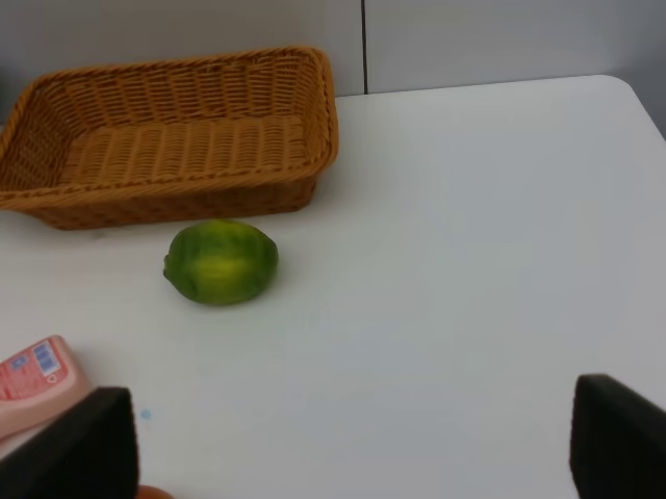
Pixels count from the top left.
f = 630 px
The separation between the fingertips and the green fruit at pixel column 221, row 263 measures 35 centimetres.
